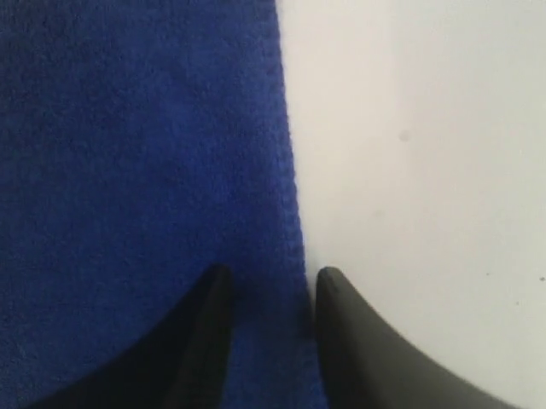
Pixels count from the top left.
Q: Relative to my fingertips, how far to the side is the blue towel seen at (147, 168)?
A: 0.032m to the left
